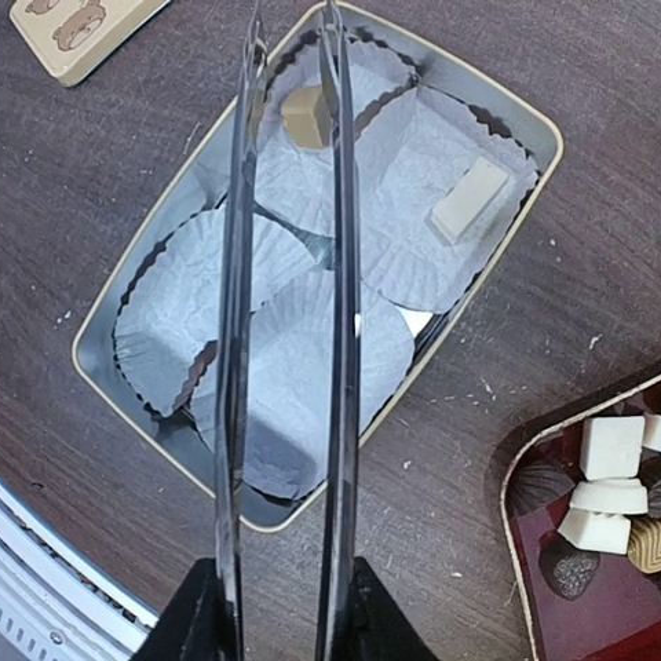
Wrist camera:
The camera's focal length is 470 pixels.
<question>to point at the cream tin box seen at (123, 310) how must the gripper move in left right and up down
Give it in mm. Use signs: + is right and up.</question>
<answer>(-70, +12)</answer>
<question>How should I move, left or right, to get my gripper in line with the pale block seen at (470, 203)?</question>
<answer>right</answer>
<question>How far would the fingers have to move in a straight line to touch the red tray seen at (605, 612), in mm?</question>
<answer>209</answer>
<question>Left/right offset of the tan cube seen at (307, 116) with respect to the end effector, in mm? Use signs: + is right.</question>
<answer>+12</answer>
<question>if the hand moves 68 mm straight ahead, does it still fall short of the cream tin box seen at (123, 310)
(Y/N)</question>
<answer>Y</answer>
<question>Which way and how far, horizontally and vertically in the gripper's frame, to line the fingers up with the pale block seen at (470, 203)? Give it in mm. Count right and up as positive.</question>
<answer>(+76, +63)</answer>
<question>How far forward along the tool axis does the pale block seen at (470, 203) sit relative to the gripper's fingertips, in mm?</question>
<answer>114</answer>
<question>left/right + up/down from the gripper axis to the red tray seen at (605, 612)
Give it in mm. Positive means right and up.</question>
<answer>(+170, -116)</answer>
